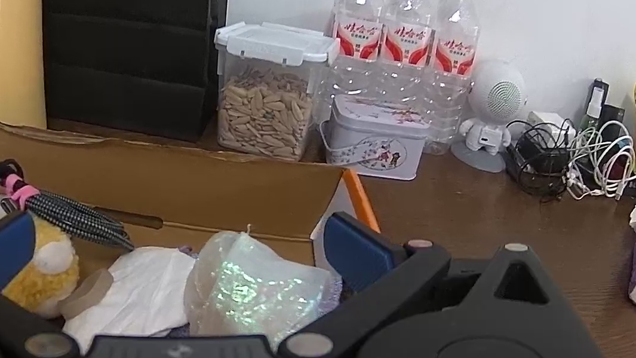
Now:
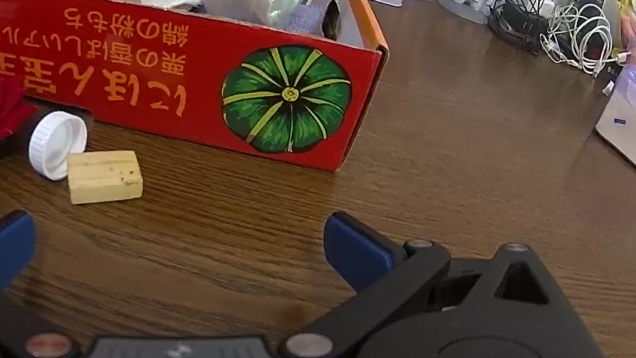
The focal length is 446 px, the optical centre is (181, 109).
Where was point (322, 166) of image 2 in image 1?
out of view
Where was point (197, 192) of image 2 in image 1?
out of view
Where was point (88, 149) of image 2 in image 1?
out of view
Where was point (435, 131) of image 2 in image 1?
out of view
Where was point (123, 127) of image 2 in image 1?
out of view
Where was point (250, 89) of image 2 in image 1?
out of view
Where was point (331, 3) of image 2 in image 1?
hidden
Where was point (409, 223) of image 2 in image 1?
out of view
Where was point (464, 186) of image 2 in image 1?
out of view
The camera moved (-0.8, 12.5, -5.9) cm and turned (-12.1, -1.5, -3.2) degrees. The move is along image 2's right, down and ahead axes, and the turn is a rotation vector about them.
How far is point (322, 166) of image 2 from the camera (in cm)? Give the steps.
Match in image 1: out of view, so can't triangulate
Estimated depth ≈ 21.6 cm
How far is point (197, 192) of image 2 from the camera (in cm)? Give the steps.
Match in image 1: out of view, so can't triangulate
Estimated depth ≈ 19.8 cm
